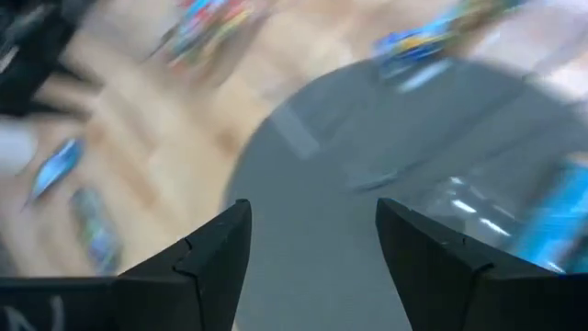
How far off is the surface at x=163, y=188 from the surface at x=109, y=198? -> They're about 9.4 cm apart.
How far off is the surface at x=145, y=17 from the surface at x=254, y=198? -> They're about 32.4 cm apart.
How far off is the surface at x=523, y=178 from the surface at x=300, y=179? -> They're about 19.6 cm apart.
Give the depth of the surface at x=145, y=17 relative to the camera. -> Close to 43.6 cm.
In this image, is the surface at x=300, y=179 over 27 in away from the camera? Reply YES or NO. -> NO
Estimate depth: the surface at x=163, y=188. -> 37.9 cm or so.
